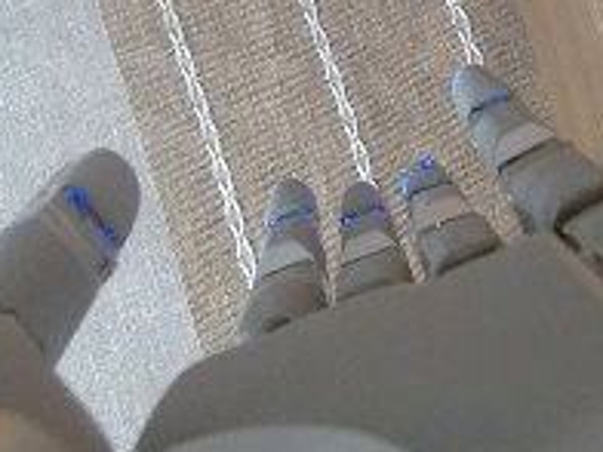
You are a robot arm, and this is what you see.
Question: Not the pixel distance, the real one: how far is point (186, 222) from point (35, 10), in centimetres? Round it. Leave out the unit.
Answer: 20

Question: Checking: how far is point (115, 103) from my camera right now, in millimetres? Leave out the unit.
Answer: 543

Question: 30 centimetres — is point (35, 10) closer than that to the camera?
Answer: nope

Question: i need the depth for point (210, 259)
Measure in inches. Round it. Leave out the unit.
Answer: 21

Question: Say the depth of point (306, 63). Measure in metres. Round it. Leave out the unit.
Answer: 0.52

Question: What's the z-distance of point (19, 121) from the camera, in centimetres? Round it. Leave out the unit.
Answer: 55

